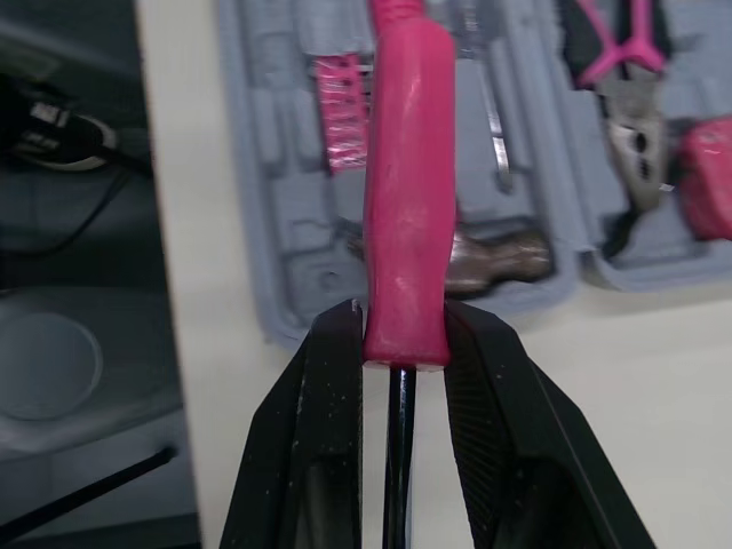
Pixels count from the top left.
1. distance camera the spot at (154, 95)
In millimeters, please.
177 mm
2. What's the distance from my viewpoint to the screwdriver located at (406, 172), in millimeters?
98 mm
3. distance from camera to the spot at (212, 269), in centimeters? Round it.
17 cm
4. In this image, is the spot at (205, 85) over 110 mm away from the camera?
Yes
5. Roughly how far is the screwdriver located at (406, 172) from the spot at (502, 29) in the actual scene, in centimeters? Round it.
12 cm
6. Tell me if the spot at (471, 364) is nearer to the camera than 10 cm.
Yes
